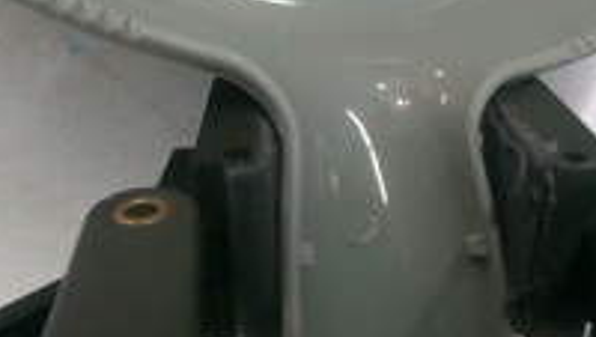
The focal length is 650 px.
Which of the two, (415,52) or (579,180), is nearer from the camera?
(579,180)

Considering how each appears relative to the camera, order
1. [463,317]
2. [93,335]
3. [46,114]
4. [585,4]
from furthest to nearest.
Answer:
[46,114], [585,4], [463,317], [93,335]

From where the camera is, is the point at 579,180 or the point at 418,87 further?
the point at 418,87

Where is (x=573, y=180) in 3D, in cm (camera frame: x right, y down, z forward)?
(3.4, 0.1, 7.8)

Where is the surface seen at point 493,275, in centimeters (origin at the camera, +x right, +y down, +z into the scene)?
(2.7, 1.5, 8.9)

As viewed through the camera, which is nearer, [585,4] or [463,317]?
[463,317]

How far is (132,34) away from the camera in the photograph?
88 millimetres

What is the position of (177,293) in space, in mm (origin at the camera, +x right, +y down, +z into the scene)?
(-12, 13, 66)

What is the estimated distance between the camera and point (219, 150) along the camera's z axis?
0.084 meters

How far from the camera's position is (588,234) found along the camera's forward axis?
0.265ft

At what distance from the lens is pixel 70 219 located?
13.3cm

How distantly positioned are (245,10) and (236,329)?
5.6 cm

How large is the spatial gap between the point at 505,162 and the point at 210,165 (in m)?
0.041

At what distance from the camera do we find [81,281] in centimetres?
6.7

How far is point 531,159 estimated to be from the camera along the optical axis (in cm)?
8.3

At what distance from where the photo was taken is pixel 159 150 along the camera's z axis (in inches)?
5.52

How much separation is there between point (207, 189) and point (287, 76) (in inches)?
1.01

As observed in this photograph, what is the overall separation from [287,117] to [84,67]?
6.8cm

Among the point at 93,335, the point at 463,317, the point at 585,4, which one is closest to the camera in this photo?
the point at 93,335

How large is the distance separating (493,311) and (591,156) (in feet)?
0.080

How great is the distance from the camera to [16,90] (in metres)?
0.137

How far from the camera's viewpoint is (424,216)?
0.300 ft
